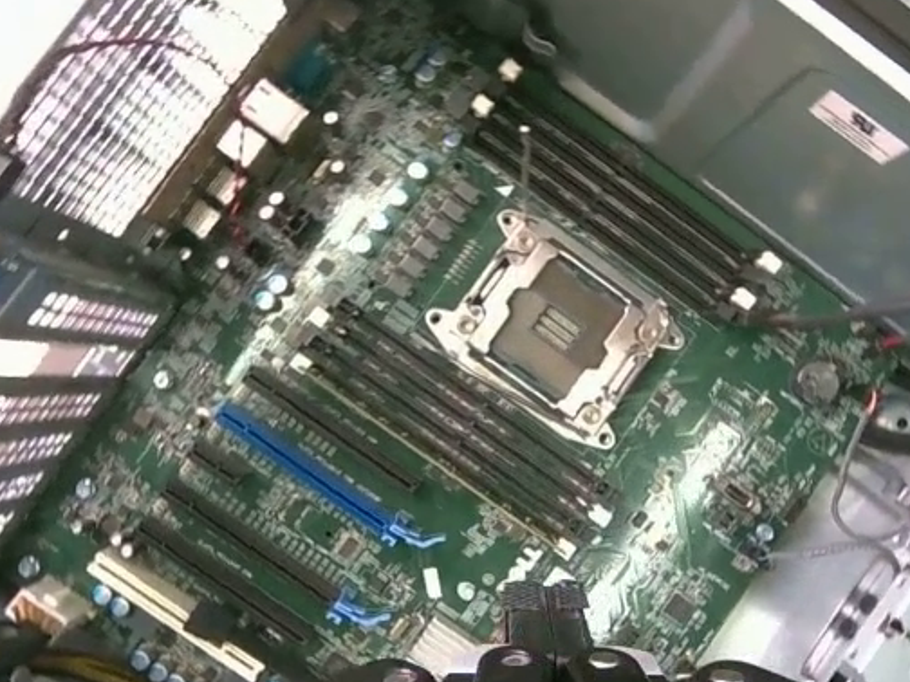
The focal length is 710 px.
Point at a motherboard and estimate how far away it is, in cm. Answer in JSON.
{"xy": [464, 361], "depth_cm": 32.1}
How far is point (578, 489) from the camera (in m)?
0.322
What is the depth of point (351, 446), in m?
0.310
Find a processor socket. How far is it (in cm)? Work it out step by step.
Location: (553, 325)
Endpoints: (480, 277), (632, 381)
Size in pixels = √((632 - 480)² + (381 - 277)²) = 184 px
Real size ≈ 8.3 cm
Depth = focal length · real size / size in pixels = 710 · 8.3 / 184 = 32.0 cm
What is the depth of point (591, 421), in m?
0.320
